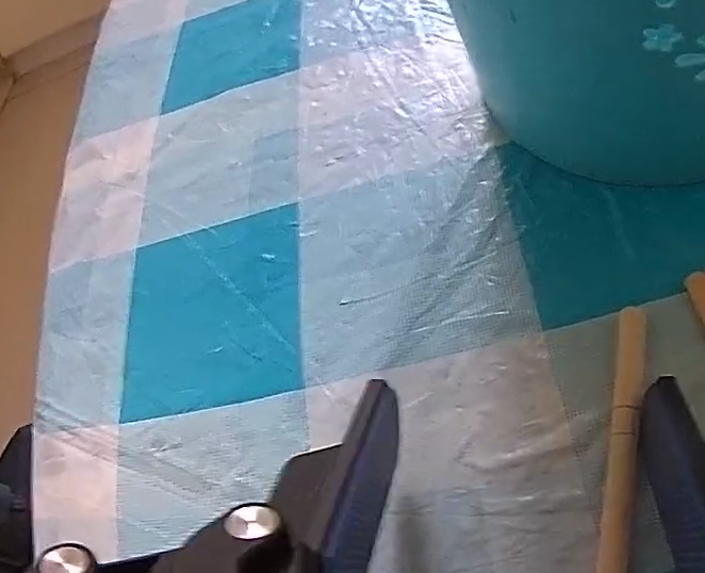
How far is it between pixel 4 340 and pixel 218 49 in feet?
2.68

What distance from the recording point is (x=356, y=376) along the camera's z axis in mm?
146

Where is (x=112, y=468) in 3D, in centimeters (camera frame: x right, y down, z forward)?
(-6.4, 4.7, 15.8)

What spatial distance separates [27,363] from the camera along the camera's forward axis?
83.2 centimetres

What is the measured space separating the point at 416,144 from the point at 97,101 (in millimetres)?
146

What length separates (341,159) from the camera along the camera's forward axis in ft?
0.59

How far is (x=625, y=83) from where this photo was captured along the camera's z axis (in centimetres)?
11.4

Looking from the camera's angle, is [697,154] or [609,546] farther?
[697,154]

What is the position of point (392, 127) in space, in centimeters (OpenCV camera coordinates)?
(1.0, -4.4, 18.0)

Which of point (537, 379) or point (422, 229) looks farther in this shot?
point (422, 229)

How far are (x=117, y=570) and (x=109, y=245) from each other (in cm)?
13.4

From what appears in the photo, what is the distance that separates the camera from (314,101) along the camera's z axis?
197 millimetres

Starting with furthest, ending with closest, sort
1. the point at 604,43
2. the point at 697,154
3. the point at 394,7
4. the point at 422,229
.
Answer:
the point at 394,7 > the point at 422,229 > the point at 697,154 > the point at 604,43

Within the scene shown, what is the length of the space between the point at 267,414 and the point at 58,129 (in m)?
1.11

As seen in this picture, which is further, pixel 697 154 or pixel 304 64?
pixel 304 64

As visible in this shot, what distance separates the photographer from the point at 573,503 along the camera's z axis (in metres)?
0.12

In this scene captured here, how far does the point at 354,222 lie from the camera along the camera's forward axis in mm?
168

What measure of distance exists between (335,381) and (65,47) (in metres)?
1.30

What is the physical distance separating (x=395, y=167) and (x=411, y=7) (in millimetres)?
70

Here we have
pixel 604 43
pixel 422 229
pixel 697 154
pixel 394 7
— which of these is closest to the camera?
pixel 604 43

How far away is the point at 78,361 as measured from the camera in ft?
0.59

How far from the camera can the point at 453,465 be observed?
0.13m

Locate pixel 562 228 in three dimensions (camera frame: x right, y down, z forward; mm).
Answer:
(48, -13, 145)
